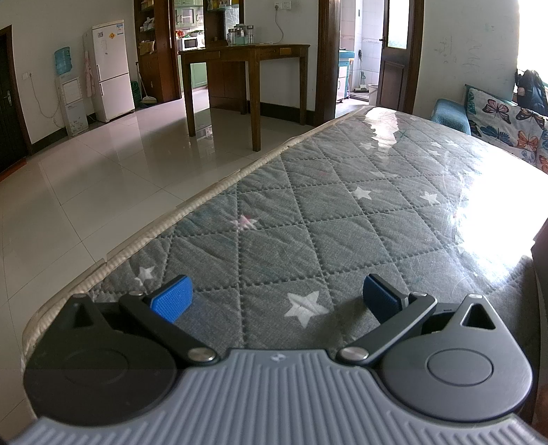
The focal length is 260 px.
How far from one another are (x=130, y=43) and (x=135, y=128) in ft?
6.248

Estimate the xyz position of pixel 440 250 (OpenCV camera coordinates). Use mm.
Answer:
(134, 23, 179)

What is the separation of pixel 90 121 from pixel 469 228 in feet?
13.759

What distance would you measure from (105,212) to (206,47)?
2.197 m

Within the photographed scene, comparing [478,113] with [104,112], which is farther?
[104,112]

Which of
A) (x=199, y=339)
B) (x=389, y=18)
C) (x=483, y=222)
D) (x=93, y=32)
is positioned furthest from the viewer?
(x=93, y=32)

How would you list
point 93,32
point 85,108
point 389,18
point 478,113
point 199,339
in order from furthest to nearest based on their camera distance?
point 85,108, point 93,32, point 389,18, point 478,113, point 199,339

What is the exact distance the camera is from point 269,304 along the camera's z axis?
151 millimetres

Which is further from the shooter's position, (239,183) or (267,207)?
(239,183)

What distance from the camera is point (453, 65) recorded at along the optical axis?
4.231 feet

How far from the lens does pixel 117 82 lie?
270.9cm

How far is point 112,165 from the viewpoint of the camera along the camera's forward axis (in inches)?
71.12

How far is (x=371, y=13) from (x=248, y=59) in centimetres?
309.9

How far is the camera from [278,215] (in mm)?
218

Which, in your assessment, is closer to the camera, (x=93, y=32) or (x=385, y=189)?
(x=385, y=189)

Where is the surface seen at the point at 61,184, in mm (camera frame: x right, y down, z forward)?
(-1765, -295, 1613)

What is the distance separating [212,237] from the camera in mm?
197

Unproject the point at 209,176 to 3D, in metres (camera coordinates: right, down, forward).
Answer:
(-0.409, -0.294, 1.615)

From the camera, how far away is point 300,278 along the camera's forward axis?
6.55 inches

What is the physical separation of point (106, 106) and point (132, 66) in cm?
96.6

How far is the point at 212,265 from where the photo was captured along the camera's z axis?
175mm

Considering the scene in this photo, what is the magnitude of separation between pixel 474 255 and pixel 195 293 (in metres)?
0.219

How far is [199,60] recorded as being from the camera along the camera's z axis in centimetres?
165.4
